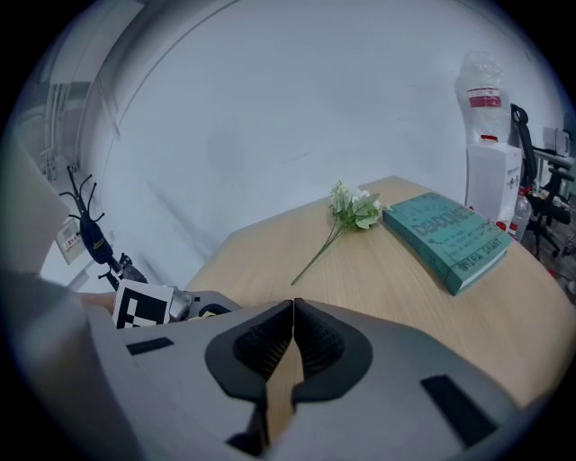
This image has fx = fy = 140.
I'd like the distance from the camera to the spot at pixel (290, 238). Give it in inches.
I'd say 19.0 inches.
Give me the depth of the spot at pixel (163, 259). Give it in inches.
Somewhere near 54.6 inches.
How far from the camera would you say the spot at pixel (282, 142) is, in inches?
The camera is 24.0 inches from the spot at pixel (282, 142).
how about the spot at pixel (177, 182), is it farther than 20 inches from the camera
Yes
